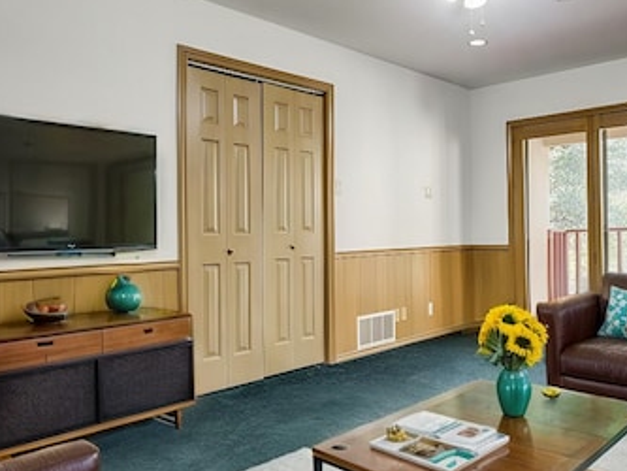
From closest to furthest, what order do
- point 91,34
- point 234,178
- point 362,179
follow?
point 91,34, point 234,178, point 362,179

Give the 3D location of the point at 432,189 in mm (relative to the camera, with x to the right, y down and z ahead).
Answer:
(1248, -478, 5789)

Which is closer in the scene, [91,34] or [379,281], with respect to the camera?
[91,34]

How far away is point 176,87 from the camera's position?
155 inches

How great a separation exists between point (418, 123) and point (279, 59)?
1.76 m

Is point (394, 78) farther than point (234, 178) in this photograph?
Yes

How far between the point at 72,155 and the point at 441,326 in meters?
3.89

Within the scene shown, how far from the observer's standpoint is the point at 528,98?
18.6ft

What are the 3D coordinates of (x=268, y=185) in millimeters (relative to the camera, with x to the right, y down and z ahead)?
(-314, -381, 4460)

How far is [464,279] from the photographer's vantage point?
6.16 metres

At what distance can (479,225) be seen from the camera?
6.17m

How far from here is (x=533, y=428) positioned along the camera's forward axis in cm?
202

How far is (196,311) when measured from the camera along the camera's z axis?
13.3 ft

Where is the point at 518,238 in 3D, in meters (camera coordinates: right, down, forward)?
(2.18, 0.03, 5.77)

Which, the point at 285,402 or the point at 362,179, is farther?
the point at 362,179

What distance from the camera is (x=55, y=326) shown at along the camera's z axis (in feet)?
10.3

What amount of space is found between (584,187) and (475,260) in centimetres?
145

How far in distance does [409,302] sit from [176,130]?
2.76m

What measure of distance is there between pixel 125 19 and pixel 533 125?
390 centimetres

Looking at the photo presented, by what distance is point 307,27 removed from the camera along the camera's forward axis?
4484 mm

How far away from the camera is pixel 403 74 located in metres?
5.48

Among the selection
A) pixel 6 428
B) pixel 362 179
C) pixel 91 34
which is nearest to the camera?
pixel 6 428

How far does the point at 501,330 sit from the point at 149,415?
83.0 inches
